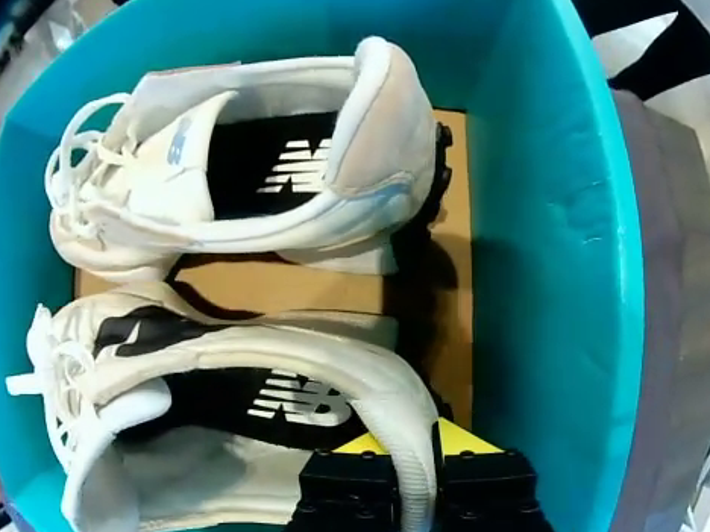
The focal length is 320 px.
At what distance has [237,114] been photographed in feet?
0.484

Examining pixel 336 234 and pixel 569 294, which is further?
pixel 336 234

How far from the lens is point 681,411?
0.158m

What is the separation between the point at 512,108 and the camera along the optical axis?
120mm

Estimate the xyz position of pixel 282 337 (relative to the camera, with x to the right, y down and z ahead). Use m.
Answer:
(-0.023, 0.022, 0.097)

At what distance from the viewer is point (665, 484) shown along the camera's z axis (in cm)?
14.7

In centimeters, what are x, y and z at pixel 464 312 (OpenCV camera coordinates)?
(6.8, 2.9, 18.8)

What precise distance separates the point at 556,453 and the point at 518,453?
0.084 ft

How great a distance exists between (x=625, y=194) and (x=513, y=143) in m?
0.073

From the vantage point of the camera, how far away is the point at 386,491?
0.067 metres

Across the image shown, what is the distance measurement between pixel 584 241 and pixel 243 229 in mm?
112

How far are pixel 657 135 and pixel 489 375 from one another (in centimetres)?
30.2

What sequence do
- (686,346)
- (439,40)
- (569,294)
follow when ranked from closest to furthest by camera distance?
(569,294), (439,40), (686,346)

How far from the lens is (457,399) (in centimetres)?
18.1

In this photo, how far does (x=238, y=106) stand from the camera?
140mm

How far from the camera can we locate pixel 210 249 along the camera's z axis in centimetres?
11.2

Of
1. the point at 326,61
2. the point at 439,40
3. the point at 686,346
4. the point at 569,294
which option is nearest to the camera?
the point at 569,294

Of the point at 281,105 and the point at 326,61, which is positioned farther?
the point at 281,105

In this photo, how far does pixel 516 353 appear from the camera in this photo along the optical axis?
0.394 ft

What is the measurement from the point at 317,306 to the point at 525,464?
0.496 ft

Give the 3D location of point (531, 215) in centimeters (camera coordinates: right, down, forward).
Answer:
(6.6, -2.1, 10.8)

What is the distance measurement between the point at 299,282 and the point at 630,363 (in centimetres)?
17.8

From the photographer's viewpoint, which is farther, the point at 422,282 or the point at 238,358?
the point at 422,282
